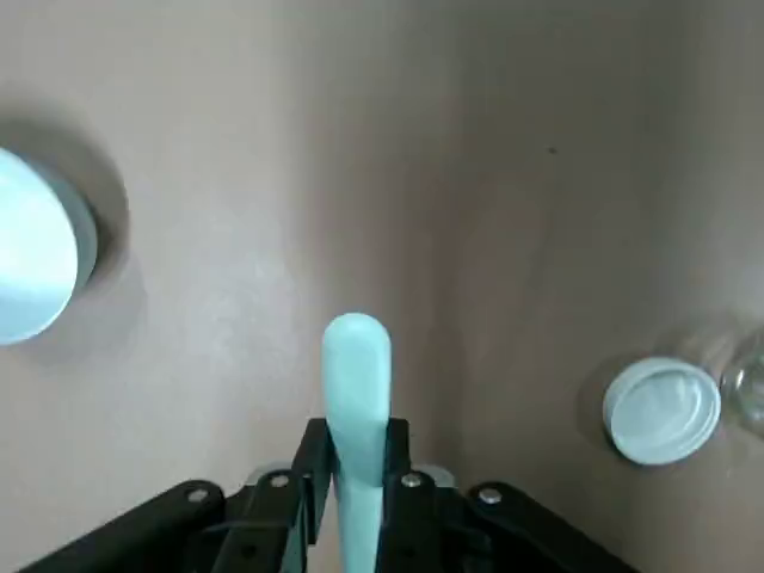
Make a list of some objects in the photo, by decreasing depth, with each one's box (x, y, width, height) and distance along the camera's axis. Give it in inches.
- white round lid: [603, 357, 118, 109], 14.1 in
- white cup: [0, 148, 98, 197], 11.8 in

